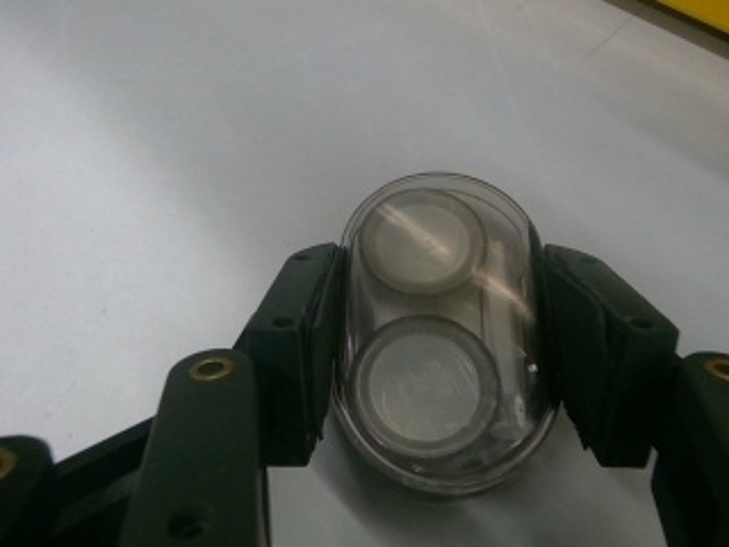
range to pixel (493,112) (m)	0.140
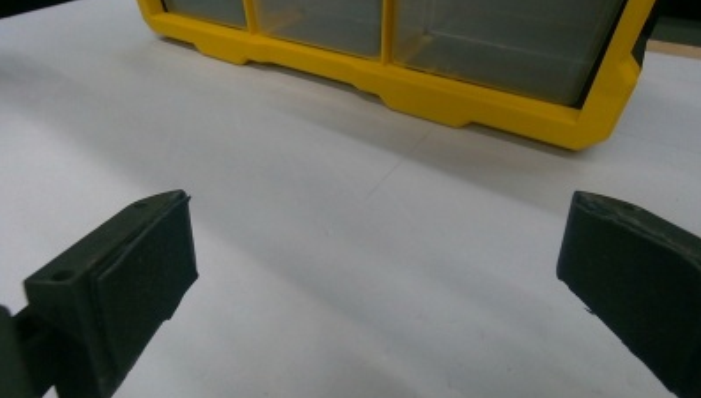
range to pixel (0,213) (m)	0.191
